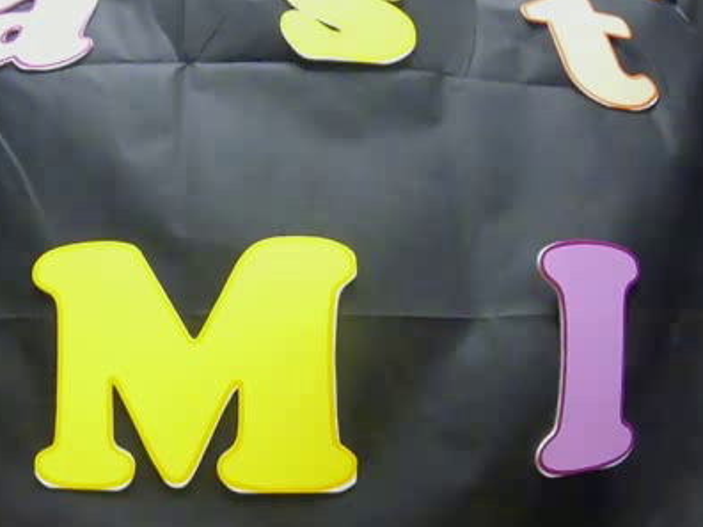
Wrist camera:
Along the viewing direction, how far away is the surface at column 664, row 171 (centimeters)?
Around 66.8 cm.
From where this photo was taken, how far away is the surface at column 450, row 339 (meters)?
Around 0.545 m.
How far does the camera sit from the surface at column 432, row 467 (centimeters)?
Around 51.8 cm.
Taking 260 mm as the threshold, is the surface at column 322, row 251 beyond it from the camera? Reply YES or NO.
YES.
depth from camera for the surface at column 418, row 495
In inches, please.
Around 20.0 in.
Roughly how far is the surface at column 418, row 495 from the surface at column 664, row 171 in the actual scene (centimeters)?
Around 56.7 cm.
